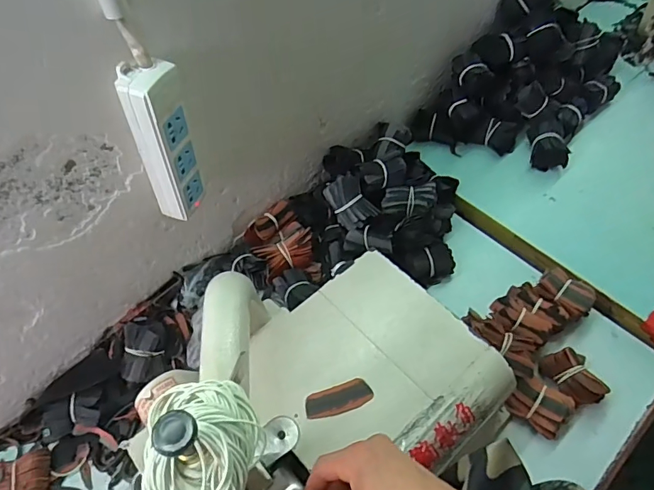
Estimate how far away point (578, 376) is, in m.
0.583
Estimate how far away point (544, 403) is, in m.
0.560
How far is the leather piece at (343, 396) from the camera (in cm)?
47.6
